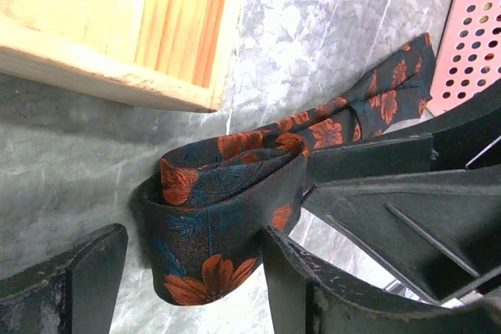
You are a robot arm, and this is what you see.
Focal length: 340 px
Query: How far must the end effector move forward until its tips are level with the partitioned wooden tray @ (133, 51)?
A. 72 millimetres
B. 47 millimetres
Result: B
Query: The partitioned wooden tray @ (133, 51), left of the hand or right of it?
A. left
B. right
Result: A
